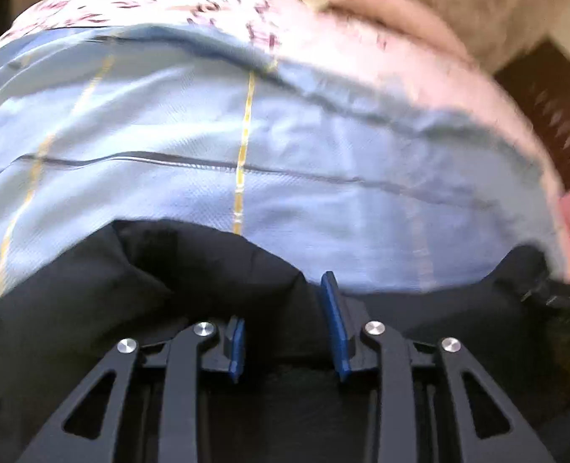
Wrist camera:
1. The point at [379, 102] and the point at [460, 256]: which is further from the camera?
point at [379, 102]
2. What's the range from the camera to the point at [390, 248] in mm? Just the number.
188
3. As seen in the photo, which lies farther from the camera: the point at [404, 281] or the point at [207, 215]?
point at [404, 281]
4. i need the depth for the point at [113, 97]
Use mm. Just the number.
149
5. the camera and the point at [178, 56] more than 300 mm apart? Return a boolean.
False
